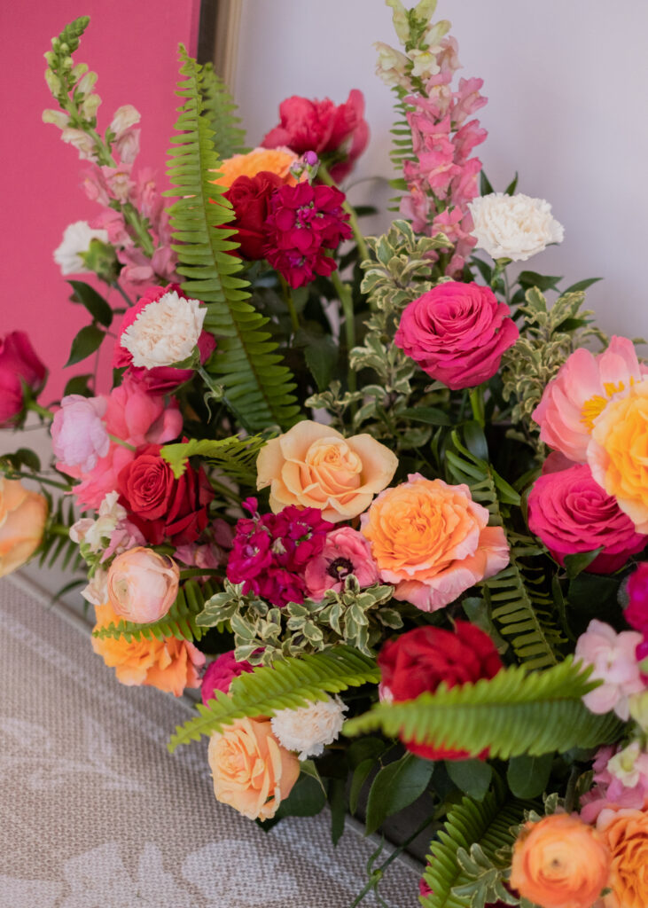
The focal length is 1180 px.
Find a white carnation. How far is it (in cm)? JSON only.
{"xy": [513, 225], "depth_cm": 75.2}
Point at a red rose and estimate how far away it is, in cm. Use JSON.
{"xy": [435, 667], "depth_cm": 58.5}
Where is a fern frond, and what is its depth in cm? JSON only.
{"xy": [218, 270], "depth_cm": 77.2}
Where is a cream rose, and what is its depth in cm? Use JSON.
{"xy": [324, 470], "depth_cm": 73.0}
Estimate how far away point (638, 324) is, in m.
0.824
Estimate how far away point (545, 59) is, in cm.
83.0
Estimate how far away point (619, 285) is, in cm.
82.6
